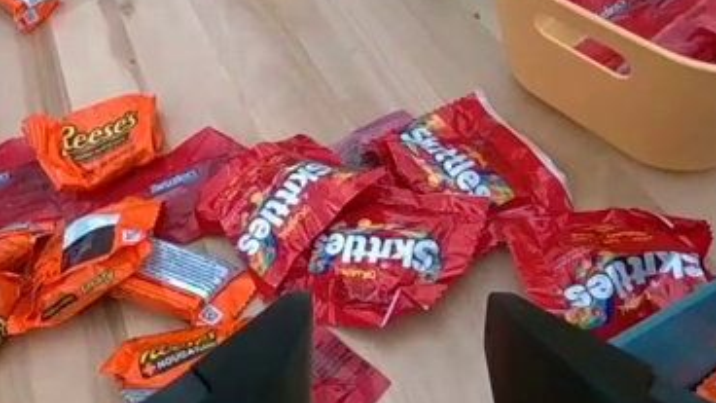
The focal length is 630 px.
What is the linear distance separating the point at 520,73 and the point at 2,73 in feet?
1.08

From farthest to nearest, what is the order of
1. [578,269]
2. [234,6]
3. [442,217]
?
1. [234,6]
2. [442,217]
3. [578,269]

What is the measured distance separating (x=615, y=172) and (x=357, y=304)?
0.436ft

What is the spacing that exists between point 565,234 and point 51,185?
260 millimetres

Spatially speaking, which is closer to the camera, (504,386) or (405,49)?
(504,386)

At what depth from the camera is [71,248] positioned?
0.28 metres

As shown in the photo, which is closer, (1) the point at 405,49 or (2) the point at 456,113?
(2) the point at 456,113

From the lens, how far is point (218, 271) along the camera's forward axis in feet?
0.93

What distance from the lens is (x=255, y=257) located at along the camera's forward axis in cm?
27.9

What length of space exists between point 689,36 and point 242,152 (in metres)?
0.23

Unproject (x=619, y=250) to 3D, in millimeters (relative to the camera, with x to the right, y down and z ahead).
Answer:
(104, 19, 253)

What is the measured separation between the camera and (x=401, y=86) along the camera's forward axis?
1.125 feet

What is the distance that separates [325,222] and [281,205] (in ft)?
0.07

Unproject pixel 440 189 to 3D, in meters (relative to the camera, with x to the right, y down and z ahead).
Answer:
(0.037, -0.005, 0.284)

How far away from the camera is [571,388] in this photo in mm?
76

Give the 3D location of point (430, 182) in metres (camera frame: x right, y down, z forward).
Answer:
(0.033, -0.009, 0.288)

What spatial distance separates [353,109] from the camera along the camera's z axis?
0.34m

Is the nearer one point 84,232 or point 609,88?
point 609,88

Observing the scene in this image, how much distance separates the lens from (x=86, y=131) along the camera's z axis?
338 millimetres

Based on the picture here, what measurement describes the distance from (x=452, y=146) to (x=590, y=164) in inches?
2.51

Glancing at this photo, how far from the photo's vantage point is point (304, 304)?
99mm

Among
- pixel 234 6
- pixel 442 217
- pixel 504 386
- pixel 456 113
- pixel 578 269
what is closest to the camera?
pixel 504 386

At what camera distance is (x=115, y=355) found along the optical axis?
0.27 metres
